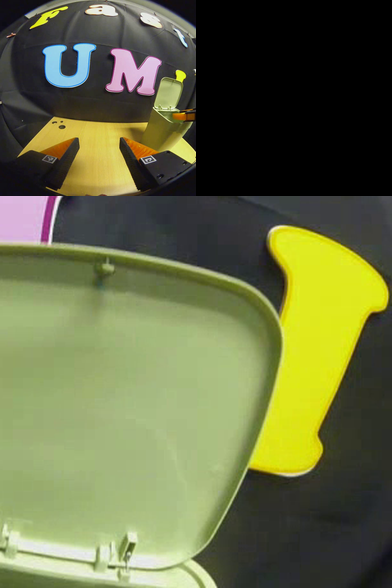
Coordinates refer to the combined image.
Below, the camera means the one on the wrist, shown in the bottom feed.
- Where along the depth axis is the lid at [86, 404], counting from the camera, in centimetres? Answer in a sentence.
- From the lens, the lid at [86, 404] is about 20.5cm away.
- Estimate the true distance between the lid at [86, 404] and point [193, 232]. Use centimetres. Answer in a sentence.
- distance from the lid at [86, 404] to point [193, 232] is roughly 22.7cm
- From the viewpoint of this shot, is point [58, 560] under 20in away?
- Yes.
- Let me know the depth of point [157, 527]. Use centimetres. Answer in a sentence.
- Relative to the camera, point [157, 527] sits at a depth of 23.8cm.
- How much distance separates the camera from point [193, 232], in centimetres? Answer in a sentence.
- The depth of point [193, 232] is 34.4cm.
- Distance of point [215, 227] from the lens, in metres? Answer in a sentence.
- The z-distance from the camera to point [215, 227] is 0.349m.
